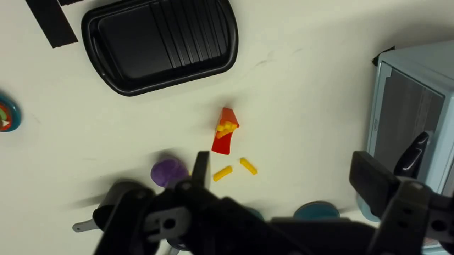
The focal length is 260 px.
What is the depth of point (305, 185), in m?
0.660
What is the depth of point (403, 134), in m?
0.451
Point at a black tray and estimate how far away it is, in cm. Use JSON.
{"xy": [161, 43], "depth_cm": 46.2}
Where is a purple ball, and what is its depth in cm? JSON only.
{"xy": [169, 171], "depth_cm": 55.3}
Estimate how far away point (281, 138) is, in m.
0.582
